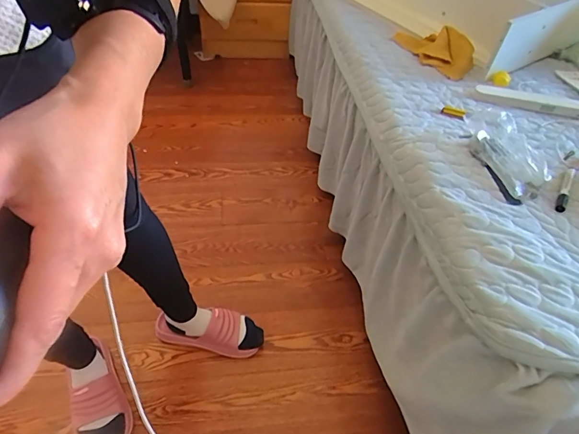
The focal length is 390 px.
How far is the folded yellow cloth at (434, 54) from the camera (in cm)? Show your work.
Opposite edges: (397, 32), (468, 71)
Actual size across the view ≈ 22.1 cm
Size in the image = √((468 - 397)² + (71 - 32)²) = 81 px
Distance from the camera = focal length · actual size / size in the image = 390 · 22.1 / 81 = 106.4 cm
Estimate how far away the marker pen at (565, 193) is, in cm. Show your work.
Opposite edges: (571, 168), (559, 212)
Actual size across the view ≈ 7.9 cm
Size in the image = √((571 - 559)² + (212 - 168)²) = 46 px
Distance from the camera = focal length · actual size / size in the image = 390 · 7.9 / 46 = 67.0 cm
